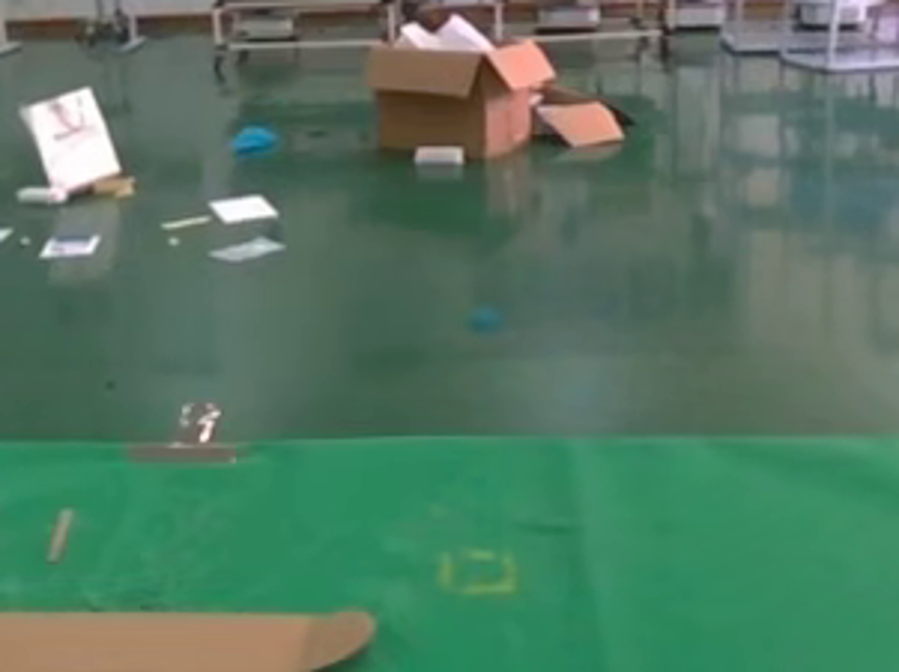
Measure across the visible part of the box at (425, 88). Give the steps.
Actual span ≈ 60.2 cm
Edges: (369, 82), (529, 100)
Apparent span = √((529 − 369)² + (100 − 82)²) = 161 px
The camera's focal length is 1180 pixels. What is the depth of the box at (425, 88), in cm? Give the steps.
Distance from the camera = focal length × actual span ÷ apparent span = 1180 × 60.2 ÷ 161 = 441.2 cm
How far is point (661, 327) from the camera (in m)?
3.12
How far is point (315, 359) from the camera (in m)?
2.92
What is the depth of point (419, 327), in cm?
312.1
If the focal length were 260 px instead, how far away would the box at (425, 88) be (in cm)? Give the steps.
Distance from the camera = focal length × actual span ÷ apparent span = 260 × 60.2 ÷ 161 = 97.2 cm
